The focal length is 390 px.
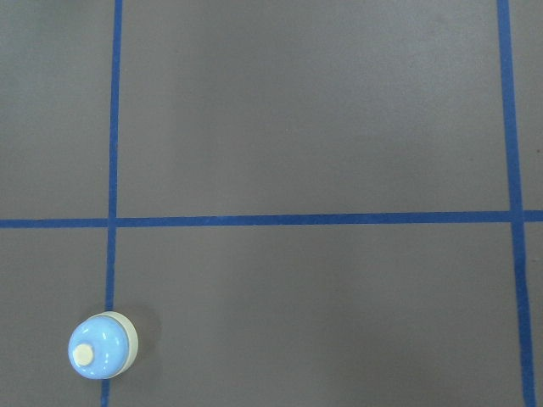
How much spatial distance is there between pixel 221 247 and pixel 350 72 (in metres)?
0.21

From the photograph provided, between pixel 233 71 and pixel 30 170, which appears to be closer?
pixel 233 71

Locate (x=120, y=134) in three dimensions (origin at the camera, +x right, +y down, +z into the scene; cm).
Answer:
(-16.7, -7.5, 43.3)

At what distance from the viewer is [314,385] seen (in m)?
0.36

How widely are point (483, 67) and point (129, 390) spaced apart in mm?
466

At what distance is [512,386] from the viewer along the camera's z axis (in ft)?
1.07

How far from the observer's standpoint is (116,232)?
423mm

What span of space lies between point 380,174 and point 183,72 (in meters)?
0.23

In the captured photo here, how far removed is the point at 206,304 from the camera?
393 millimetres

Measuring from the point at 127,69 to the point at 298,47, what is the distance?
0.633 feet

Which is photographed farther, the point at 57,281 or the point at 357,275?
the point at 57,281

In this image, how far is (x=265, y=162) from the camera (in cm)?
39.2

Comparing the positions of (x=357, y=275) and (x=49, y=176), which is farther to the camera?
(x=49, y=176)

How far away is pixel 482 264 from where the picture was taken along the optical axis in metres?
0.34

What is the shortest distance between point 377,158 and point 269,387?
239 mm

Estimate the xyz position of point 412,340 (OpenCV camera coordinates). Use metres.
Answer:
(0.125, 0.123, 0.347)

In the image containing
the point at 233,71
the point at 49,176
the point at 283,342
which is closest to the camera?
the point at 283,342

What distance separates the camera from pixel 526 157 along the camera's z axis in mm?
339

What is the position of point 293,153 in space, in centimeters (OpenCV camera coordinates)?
(2.1, -4.8, 38.6)

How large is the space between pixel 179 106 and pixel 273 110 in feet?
0.34

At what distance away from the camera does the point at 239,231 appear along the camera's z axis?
39.2cm

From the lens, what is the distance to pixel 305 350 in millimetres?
367

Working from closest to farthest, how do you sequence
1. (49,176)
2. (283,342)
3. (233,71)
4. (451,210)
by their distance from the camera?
1. (451,210)
2. (283,342)
3. (233,71)
4. (49,176)
